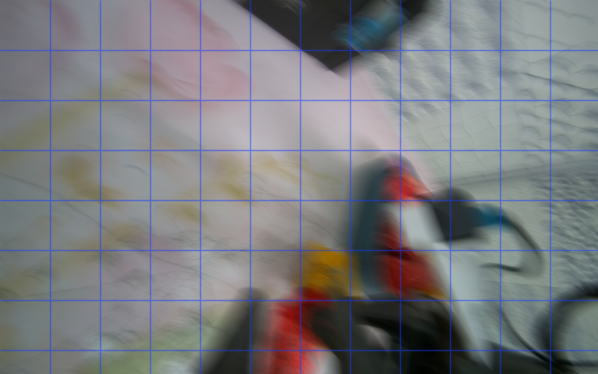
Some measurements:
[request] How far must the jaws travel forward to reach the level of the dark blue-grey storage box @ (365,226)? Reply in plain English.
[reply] It's 19.0 cm.
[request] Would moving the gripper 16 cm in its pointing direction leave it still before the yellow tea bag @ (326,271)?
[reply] no
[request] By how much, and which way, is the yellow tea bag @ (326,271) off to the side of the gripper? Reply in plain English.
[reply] About 3.7 cm right.
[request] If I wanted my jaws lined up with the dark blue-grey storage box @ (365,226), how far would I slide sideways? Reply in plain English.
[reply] Roughly 10.5 cm right.
